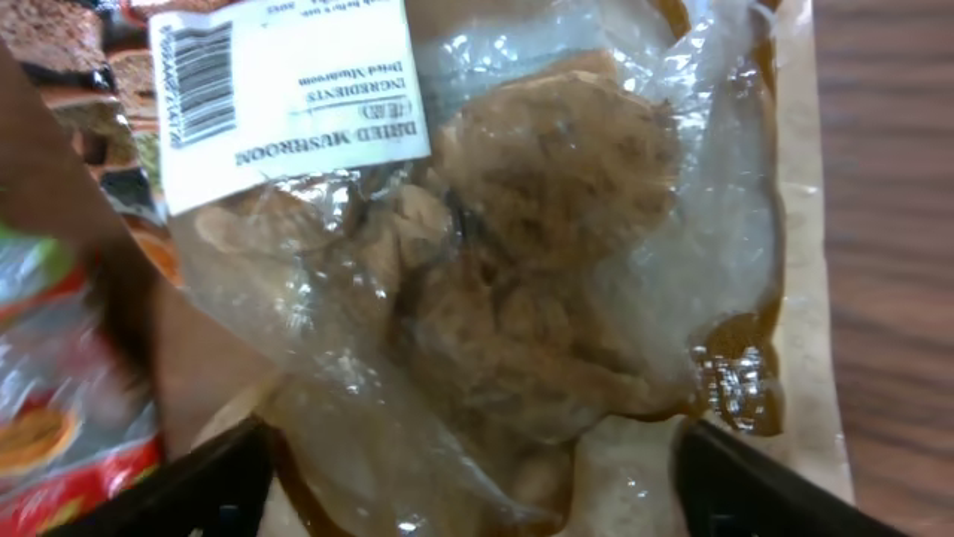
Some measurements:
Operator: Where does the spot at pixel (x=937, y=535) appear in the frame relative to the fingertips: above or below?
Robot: Below.
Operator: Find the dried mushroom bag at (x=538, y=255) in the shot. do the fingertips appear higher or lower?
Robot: Lower.
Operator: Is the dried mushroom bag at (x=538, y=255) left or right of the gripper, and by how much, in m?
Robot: 0.013 m to the right.
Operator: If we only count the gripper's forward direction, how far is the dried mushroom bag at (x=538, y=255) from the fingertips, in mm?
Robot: 16 mm.
